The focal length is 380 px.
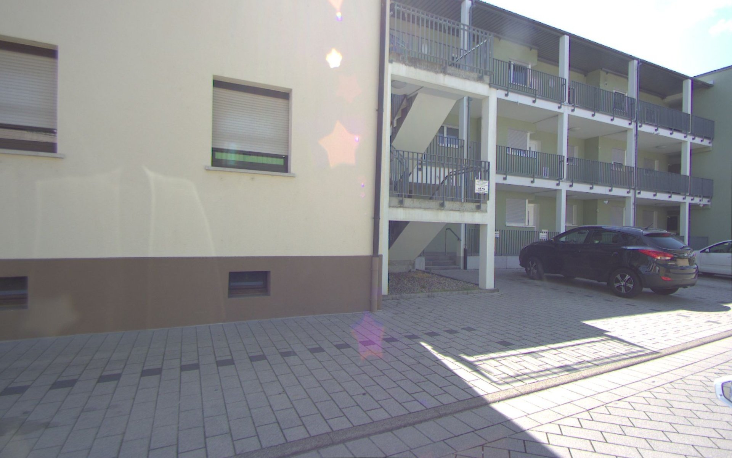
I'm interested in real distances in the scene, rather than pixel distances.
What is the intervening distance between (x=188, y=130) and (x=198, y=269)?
6.39 ft

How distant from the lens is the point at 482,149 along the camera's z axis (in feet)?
30.1

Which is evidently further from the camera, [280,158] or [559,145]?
[559,145]

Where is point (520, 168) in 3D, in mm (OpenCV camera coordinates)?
(5778, -2316, 14333)

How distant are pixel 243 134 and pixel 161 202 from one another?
157 centimetres

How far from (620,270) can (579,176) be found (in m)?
12.1

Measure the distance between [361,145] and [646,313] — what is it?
5.93 m

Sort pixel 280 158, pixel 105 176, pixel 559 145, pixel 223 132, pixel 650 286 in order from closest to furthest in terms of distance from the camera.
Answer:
pixel 105 176, pixel 223 132, pixel 280 158, pixel 650 286, pixel 559 145

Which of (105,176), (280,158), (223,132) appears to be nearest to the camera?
(105,176)

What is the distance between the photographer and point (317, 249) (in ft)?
20.8

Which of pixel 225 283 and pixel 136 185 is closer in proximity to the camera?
pixel 136 185

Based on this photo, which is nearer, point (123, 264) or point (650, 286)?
point (123, 264)

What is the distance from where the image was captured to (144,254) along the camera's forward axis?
522 centimetres

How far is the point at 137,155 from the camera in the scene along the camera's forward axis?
5.20 m

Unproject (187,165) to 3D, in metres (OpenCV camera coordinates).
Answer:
(-2.64, -0.92, 5.46)

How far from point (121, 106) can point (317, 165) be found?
2.83 metres

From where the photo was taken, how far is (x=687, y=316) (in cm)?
685

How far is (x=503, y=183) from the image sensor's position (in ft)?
50.4

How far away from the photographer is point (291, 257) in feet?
20.2

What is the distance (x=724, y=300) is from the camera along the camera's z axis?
8545 millimetres

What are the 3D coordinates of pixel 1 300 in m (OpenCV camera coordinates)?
(-4.58, 0.82, 4.68)

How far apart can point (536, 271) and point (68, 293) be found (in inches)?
433

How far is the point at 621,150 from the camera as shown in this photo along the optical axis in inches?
795
